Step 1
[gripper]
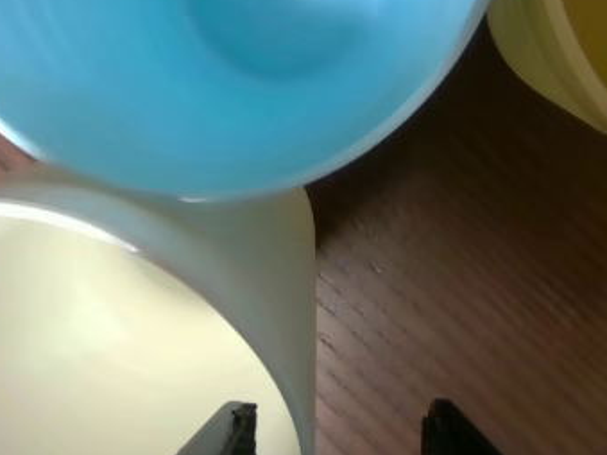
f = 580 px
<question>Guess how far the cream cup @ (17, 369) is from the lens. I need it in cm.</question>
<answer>12.9</answer>
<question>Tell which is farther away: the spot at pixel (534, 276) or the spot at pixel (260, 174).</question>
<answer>spot at pixel (534, 276)</answer>
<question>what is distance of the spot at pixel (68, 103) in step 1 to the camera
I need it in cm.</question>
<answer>8.6</answer>
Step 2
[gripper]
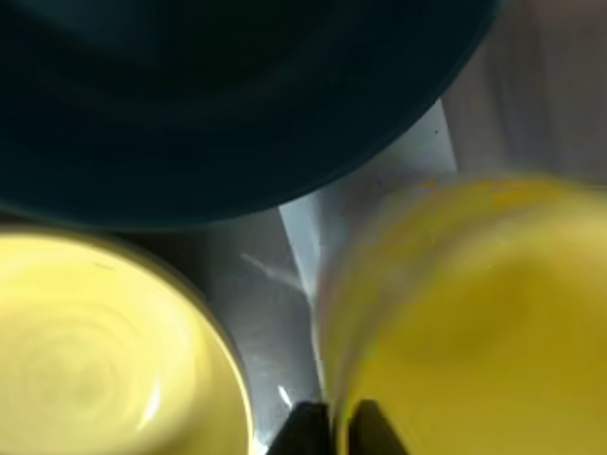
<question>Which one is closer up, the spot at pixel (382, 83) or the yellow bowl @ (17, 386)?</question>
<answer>spot at pixel (382, 83)</answer>
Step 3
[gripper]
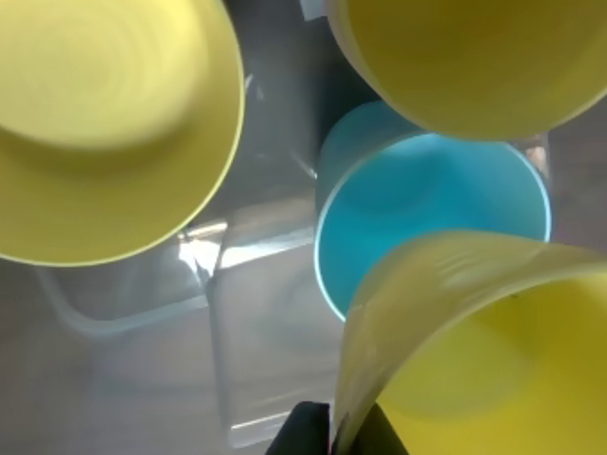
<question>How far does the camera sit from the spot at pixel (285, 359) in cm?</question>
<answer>31.2</answer>
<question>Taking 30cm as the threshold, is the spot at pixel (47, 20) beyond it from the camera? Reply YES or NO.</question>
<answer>NO.</answer>
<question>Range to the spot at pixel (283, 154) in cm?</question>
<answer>26.3</answer>
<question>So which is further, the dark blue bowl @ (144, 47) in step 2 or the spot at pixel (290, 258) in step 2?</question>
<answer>spot at pixel (290, 258) in step 2</answer>
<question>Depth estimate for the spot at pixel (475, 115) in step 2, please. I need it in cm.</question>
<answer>22.8</answer>
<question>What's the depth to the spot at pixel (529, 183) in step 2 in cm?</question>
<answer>22.9</answer>
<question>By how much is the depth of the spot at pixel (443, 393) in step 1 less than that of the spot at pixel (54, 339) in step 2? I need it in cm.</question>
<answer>2.9</answer>
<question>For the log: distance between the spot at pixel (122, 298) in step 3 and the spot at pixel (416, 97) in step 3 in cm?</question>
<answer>19.8</answer>
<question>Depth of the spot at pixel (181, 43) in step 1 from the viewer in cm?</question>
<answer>14.0</answer>
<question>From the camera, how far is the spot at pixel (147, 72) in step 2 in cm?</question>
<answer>18.5</answer>
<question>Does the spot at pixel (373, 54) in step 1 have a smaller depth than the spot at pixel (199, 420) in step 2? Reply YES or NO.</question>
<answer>YES.</answer>
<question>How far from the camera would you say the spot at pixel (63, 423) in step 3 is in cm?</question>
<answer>31.6</answer>
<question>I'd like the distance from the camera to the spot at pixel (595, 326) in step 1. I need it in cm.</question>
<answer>16.1</answer>
